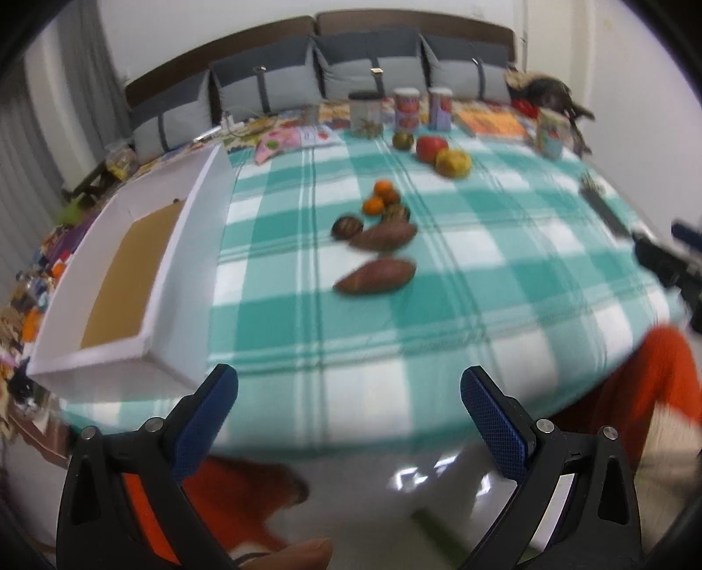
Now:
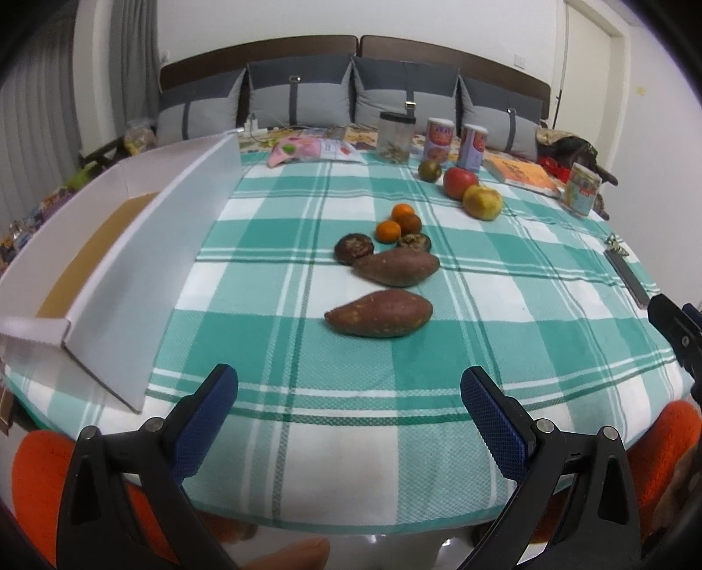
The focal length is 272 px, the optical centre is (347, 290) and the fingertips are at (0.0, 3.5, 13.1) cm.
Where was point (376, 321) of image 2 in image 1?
[373, 284]
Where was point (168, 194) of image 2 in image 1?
[187, 216]
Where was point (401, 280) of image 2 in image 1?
[389, 246]
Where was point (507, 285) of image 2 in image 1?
[481, 236]
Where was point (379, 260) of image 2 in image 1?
[368, 234]
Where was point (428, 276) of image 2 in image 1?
[410, 240]
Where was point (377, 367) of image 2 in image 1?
[380, 316]
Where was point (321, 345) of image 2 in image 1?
[336, 307]
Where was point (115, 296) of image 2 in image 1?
[172, 308]
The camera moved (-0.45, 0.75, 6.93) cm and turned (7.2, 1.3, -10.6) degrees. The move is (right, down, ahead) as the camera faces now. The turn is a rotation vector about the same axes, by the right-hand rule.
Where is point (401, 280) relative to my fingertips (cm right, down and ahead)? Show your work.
Match in image 1: (389, 246)
Lens distortion: small
With the camera's turn undone = (389, 246) rotated by (-7.2, -1.3, 10.6) degrees = (386, 288)
Parallax in x = 386 - 401 = -15 px
Pixels from centre = 386 - 347 = 39 px
Depth = (focal length * move right - pixels from centre * move ahead) / parallax = (272 * (-0.45) - 39 * 6.93) / (-15) = (-122.4 - 270.27) / (-15) = -392.67 / (-15) = 26.2 cm
Right of the camera = (x - centre x) * depth / focal length = (401 - 347) * 26.2 / 272 = 5.2 cm
Down from the camera = (y - centre y) * depth / focal length = (280 - 290) * 26.2 / 272 = -1.0 cm
Offset = (right, down, depth) - fingertips = (5.2, -1.0, 26.2) - (0.0, 3.5, 13.1) = (5.2, -4.5, 13.1) cm
Would the fingertips close on that exact spot? no
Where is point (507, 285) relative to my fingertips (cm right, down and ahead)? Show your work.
Match in image 1: (481, 236)
Lens distortion: too large to triangulate
Depth by eye ~ 28.5 cm
Right of the camera ~ 19.1 cm
Down from the camera ~ -0.6 cm
Offset = (right, down, depth) - fingertips = (19.1, -0.6, 28.5) - (0.0, 3.5, 13.1) = (19.1, -4.1, 15.4) cm
Would the fingertips close on that exact spot? no
